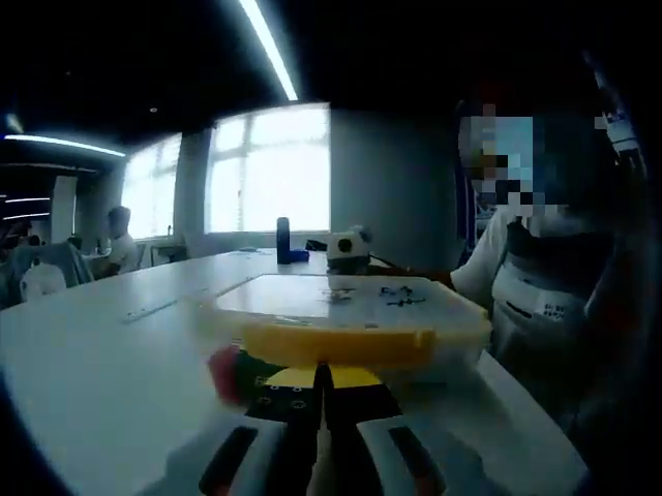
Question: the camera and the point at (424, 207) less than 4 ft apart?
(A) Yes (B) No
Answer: (B) No

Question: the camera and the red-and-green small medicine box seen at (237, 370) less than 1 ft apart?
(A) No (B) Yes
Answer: (B) Yes

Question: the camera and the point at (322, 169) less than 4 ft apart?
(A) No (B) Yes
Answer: (A) No

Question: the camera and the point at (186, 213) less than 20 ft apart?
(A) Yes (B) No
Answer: (A) Yes

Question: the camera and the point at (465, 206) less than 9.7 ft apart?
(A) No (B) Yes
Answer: (B) Yes

